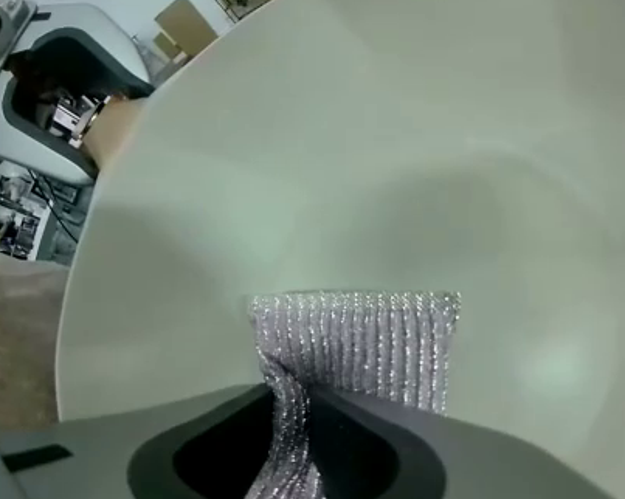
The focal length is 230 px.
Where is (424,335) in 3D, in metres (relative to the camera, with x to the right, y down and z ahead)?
(0.054, 0.040, 0.102)

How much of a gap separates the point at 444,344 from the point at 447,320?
0.040 feet

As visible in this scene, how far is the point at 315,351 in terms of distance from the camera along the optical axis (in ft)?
0.34

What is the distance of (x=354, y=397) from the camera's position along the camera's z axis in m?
0.08

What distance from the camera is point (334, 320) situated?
0.11 meters

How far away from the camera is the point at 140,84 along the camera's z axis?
10.4 cm

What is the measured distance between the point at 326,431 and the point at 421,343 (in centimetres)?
5.9

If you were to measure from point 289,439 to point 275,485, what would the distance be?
1.16 inches

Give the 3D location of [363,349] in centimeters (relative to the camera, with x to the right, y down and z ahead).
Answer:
(2.5, 4.7, 10.3)

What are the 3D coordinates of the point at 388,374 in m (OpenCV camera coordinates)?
(0.037, 0.059, 0.100)

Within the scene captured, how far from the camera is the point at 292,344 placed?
0.10 meters

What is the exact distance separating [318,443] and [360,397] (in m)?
0.03

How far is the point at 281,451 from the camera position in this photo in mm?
89

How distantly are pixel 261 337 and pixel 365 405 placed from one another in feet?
0.18

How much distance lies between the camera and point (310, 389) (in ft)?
0.31

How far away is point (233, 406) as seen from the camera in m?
0.08

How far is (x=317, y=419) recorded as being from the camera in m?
0.09
